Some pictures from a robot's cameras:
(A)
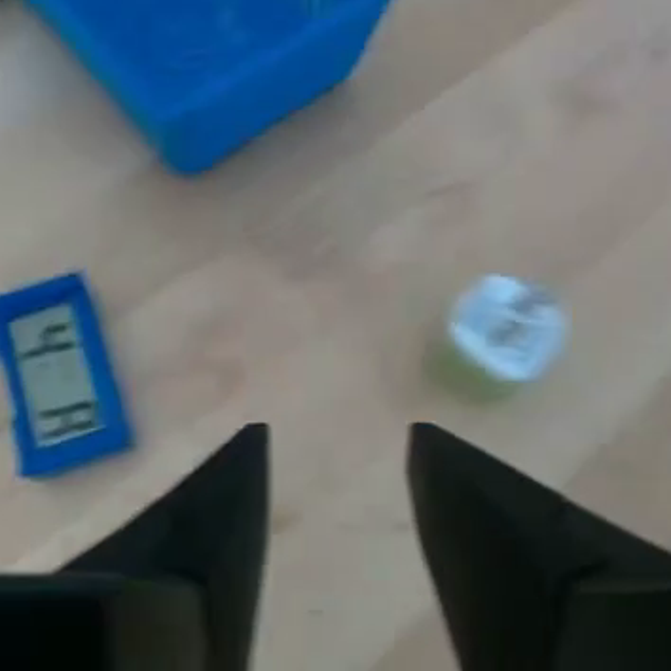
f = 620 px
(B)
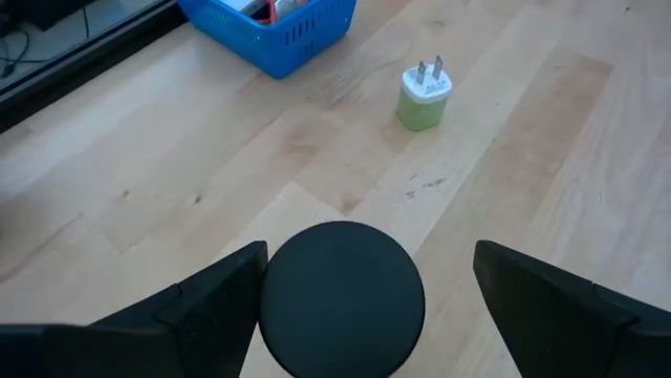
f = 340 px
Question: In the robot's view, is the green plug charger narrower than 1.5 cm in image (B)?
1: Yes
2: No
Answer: 2

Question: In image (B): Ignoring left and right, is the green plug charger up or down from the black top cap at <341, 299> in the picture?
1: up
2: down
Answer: 1

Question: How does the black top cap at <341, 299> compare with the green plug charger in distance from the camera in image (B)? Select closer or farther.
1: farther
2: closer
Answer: 2

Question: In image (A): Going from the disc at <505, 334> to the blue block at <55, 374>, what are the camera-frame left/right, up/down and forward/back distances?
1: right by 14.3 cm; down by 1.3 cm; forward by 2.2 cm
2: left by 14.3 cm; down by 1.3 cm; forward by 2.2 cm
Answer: 2

